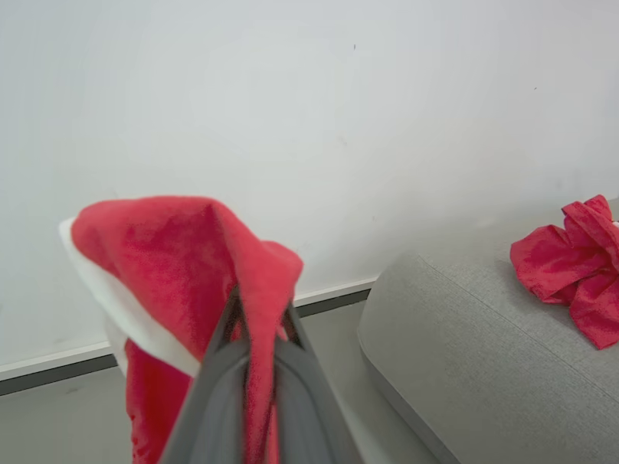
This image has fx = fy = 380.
Question: When you look at this photo, can you tell me which of the two, the spot at <584, 316> or the spot at <582, 30>, is positioned farther away from the camera that took it?
Answer: That would be the spot at <582, 30>.

Question: What depth does the camera see the seat at pixel <487, 354> at?
Answer: Estimated at 50.8 cm.

Question: Report the depth value at the spot at <46, 397>.
Answer: It's 58.8 cm away.

Question: What distance is there between the spot at <456, 423> and the seat at pixel <487, 354>?
Answer: About 12.0 cm apart.

Question: Range to the spot at <341, 143>?
Answer: Around 73.3 cm.

Question: Of the two, the spot at <456, 423> and the spot at <594, 9>, which is closest to the camera?
Answer: The spot at <456, 423>, I think.

Question: how far the spot at <46, 397> from the spot at <594, 9>
Answer: They're about 140.3 cm apart.

Question: What is the distance between the camera and the spot at <576, 221>?
Answer: 49.2 cm.

